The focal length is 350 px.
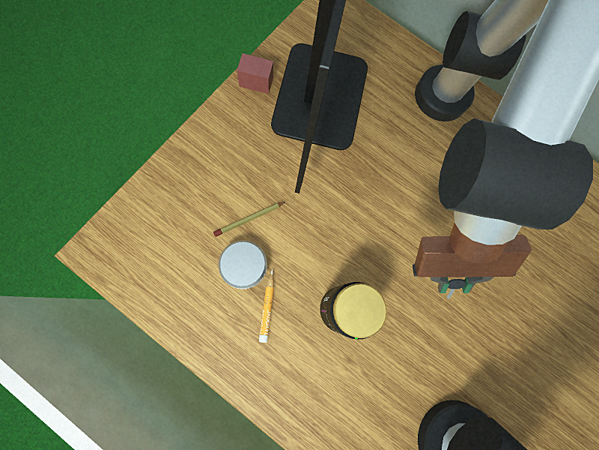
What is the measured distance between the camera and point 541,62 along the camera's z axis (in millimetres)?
319

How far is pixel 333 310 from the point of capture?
51.6cm

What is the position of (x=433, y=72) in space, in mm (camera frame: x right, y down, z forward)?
(279, -317, 735)

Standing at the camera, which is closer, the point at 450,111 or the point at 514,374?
the point at 514,374

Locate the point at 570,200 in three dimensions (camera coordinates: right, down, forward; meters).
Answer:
(0.236, -0.021, 0.309)

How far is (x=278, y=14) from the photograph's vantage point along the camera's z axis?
4.977 ft

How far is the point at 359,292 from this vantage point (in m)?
0.52

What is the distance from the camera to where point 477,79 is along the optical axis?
2.142 ft

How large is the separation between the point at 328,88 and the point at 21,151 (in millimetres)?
1224

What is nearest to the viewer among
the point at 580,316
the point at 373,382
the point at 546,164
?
the point at 546,164

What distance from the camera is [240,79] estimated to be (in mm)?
710

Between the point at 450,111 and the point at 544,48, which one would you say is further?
the point at 450,111

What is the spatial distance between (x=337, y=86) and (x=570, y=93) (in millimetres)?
490

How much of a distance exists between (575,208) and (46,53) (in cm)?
177.9

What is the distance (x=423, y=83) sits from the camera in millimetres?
727

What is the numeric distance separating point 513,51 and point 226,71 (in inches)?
44.51

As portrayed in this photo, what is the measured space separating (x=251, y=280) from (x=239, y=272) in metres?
0.03

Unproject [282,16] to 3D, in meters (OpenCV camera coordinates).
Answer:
(-0.072, -0.895, 1.517)

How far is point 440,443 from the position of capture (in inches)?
22.76

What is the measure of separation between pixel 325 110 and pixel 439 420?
602 millimetres

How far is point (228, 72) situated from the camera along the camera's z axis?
4.718 ft

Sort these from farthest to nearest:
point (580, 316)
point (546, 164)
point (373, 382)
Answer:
point (580, 316), point (373, 382), point (546, 164)
